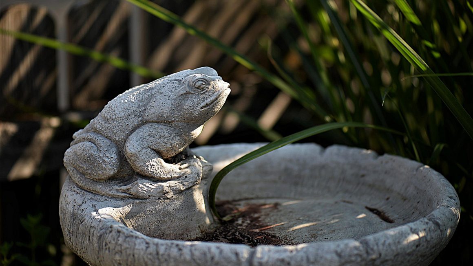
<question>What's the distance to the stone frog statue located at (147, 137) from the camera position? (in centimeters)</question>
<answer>69.2 centimeters</answer>
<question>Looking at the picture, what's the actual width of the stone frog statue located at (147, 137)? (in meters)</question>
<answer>0.109 meters</answer>
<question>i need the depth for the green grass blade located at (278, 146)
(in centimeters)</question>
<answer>70.1 centimeters</answer>
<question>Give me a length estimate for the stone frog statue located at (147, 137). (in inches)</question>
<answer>6.8 inches</answer>
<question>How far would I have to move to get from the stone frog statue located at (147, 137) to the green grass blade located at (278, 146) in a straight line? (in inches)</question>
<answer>4.9 inches</answer>
